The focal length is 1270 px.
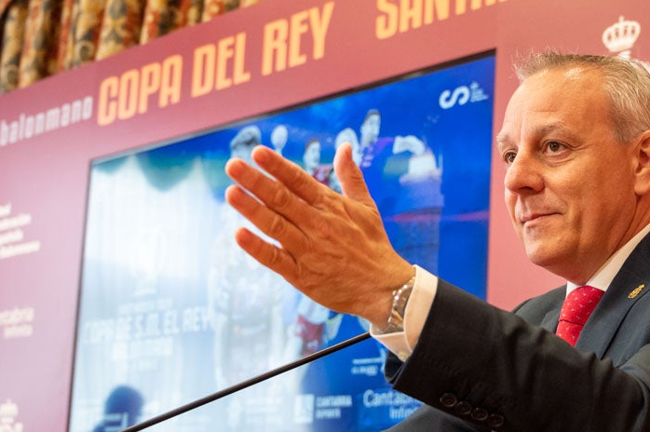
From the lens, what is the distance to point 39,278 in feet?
16.4

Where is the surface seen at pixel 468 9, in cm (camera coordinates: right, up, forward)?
(40, 58, 355)

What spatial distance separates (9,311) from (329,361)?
1857 mm

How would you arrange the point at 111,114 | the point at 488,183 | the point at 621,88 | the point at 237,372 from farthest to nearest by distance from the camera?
the point at 111,114, the point at 237,372, the point at 488,183, the point at 621,88

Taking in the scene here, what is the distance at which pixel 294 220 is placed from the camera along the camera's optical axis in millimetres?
1214

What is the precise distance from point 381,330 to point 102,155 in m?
3.67

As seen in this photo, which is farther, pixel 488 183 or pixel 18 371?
pixel 18 371

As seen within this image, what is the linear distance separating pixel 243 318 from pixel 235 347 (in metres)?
0.10

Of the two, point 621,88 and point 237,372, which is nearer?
point 621,88

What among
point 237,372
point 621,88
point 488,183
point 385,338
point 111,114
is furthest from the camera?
point 111,114

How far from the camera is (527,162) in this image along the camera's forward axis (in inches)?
74.0

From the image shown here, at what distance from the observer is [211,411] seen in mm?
4107

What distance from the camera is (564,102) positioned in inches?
73.4

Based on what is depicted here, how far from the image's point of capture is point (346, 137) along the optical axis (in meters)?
3.84

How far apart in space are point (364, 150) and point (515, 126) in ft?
6.10

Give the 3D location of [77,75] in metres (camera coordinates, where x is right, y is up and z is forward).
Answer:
(-0.97, 0.55, 5.08)

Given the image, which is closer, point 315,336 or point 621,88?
point 621,88

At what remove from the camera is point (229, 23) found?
443cm

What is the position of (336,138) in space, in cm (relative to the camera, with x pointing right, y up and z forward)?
(4, 24, 387)

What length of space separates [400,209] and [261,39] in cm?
100

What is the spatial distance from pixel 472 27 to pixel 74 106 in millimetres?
2055

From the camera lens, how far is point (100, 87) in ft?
16.2

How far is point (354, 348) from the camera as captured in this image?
3655 millimetres
